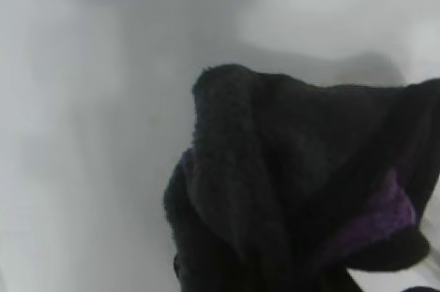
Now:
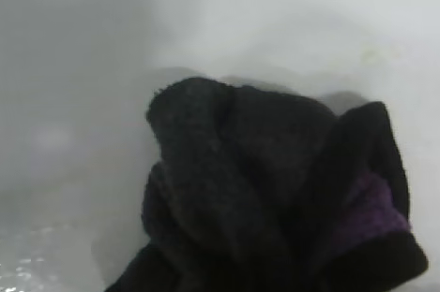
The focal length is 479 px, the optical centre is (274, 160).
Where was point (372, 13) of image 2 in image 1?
out of view
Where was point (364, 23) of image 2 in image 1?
out of view
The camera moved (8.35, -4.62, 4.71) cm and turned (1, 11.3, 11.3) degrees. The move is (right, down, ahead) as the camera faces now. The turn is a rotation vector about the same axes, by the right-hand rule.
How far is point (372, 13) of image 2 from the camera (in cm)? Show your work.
Match in image 1: out of view, so can't triangulate
Estimated depth ≈ 12.4 cm
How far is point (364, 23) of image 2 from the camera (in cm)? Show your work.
Match in image 1: out of view, so can't triangulate
Estimated depth ≈ 12.4 cm
